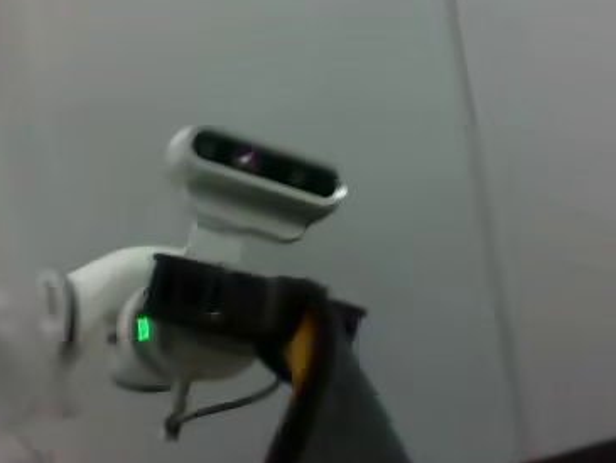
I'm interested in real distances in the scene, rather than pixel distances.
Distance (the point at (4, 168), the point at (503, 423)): 453 millimetres.
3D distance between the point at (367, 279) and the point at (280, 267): 71 millimetres.
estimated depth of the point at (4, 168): 766 millimetres.
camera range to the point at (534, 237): 848 millimetres.
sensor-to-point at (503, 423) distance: 862 millimetres.
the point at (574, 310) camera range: 862 millimetres.
